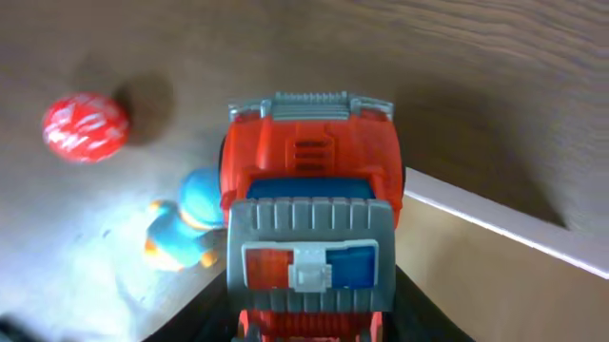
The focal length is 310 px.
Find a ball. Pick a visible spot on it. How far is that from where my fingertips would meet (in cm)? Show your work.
Where the fingertips would meet: at (301, 283), depth ≈ 9.5 cm
Ball: at (86, 127), depth ≈ 26.2 cm
Ahead = object depth − fingertip depth = 26.2 − 9.5 = 16.7 cm
Right of the fingertips ≈ -18.4 cm
Down from the fingertips ≈ -7.1 cm
Total distance = √(ahead² + right² + down²) = √(16.7² + (-18.4)² + (-7.1)²) = 25.8 cm
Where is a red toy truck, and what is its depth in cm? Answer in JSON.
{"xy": [309, 180], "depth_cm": 8.6}
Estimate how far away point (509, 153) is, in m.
0.215
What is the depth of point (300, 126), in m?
0.090
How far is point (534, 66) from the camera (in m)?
0.203
